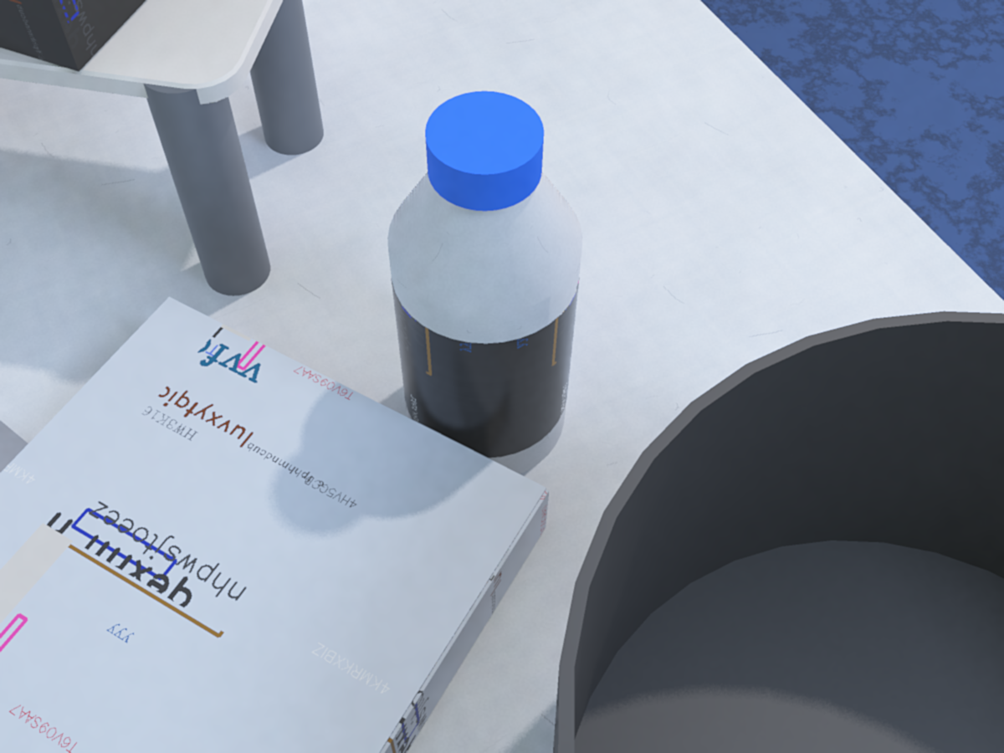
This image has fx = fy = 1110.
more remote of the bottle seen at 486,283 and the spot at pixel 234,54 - The spot at pixel 234,54.
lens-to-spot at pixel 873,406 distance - 291 millimeters.
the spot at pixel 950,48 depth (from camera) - 1668 millimeters.
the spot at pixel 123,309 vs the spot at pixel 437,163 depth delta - 135 millimeters.
